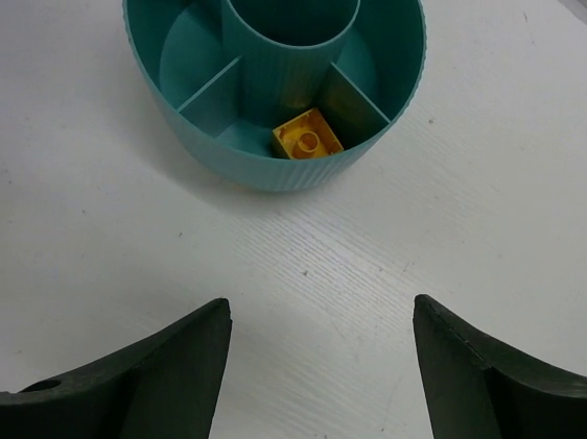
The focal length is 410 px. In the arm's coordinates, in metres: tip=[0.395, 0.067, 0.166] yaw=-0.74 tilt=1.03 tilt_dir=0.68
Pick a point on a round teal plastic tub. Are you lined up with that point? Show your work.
Round teal plastic tub: at (233, 68)
Spot straight below the gripper: (281, 308)
Offset right in the image ≈ -0.034 m
Offset up in the image ≈ 0.113 m
Image right, in the arm's axes = (cos(yaw), sin(yaw)) = (cos(-0.74), sin(-0.74)) = (0.738, -0.674)
Image up, in the arm's axes = (-sin(yaw), cos(yaw)) = (0.674, 0.738)
Move = offset right · image right + offset up · image up = -0.034 · (0.738, -0.674) + 0.113 · (0.674, 0.738) = (0.051, 0.106) m
Goal = tip + move = (0.395, 0.067) + (0.051, 0.106) = (0.446, 0.173) m
Length of the move = √(0.051² + 0.106²) = 0.118 m
Lined up (within 0.02 m)? 0.118 ≥ 0.02, so no
